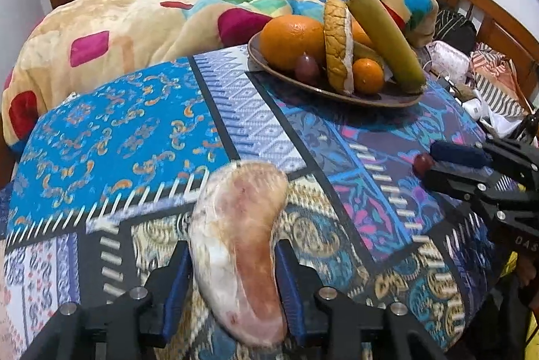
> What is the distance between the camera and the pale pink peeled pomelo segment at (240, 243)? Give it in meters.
0.104 m
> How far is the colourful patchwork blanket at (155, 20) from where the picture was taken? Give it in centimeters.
39.8 cm
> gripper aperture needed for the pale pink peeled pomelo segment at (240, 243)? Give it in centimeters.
3.6 cm
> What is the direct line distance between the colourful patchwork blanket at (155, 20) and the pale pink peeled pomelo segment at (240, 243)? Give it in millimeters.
495 mm
